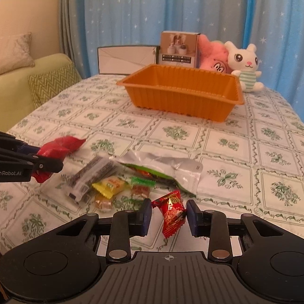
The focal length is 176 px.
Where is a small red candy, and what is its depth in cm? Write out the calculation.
Pixel: (173, 210)
Opposite edges: (164, 195), (178, 230)
Size in pixels = √((178 − 164)² + (230 − 195)²) = 38 px
Real size ≈ 3.1 cm
Depth = focal length × real size ÷ size in pixels = 176 × 3.1 ÷ 38 = 14.4 cm
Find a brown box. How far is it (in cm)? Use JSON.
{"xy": [179, 50], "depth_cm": 53.6}
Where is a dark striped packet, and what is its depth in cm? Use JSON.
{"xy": [92, 176], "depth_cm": 20.4}
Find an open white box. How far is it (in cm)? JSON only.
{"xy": [127, 59], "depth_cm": 59.0}
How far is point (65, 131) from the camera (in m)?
0.321
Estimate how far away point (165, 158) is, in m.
0.231
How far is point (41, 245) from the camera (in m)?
0.051
